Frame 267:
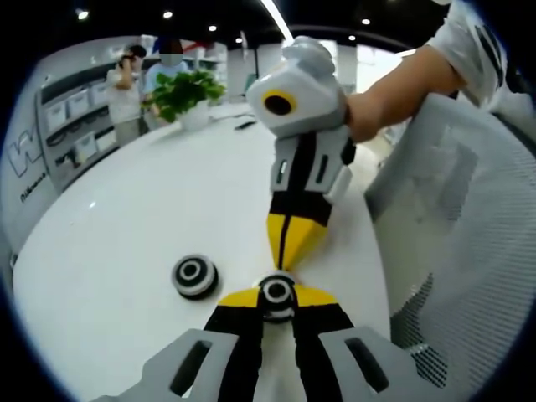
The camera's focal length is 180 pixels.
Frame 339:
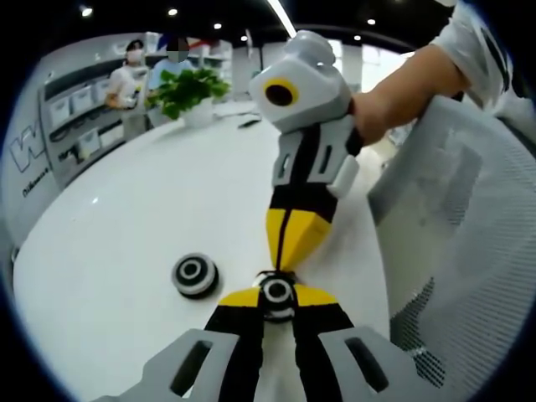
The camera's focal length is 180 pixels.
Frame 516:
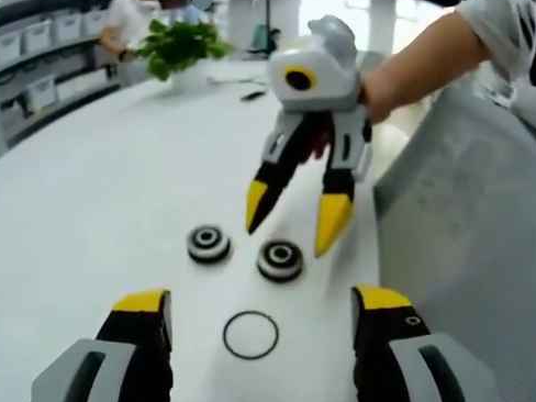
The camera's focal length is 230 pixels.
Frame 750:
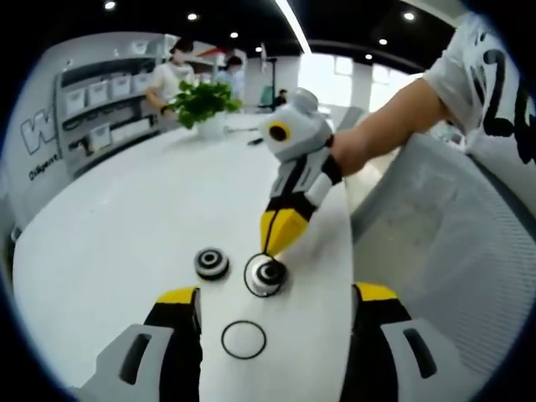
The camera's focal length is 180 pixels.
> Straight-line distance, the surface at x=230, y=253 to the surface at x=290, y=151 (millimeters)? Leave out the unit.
154
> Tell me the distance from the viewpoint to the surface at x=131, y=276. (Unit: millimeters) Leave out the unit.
173
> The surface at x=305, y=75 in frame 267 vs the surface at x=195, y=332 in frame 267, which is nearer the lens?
surface at x=195, y=332 in frame 267
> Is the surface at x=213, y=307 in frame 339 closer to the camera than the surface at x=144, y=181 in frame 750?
yes
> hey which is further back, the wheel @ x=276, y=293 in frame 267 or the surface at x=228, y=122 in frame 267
surface at x=228, y=122 in frame 267
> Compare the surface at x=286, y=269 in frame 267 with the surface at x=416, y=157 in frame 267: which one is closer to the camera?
surface at x=286, y=269 in frame 267
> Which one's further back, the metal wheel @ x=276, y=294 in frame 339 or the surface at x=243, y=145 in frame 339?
surface at x=243, y=145 in frame 339
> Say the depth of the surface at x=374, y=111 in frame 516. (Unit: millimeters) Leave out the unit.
225
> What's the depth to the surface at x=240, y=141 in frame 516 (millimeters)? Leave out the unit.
429
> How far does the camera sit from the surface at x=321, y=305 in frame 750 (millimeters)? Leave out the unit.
168
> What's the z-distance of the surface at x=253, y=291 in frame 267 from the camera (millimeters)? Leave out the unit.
99
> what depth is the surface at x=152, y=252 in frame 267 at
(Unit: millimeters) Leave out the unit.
171
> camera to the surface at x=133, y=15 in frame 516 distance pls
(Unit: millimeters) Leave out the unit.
1007
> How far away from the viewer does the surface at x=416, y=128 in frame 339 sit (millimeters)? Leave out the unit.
164
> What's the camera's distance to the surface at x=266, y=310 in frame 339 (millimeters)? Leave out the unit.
111
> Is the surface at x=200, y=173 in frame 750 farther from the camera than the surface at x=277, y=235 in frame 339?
yes
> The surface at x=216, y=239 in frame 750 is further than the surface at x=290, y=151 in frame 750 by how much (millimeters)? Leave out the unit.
34
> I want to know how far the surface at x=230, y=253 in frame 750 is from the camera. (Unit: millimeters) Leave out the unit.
229
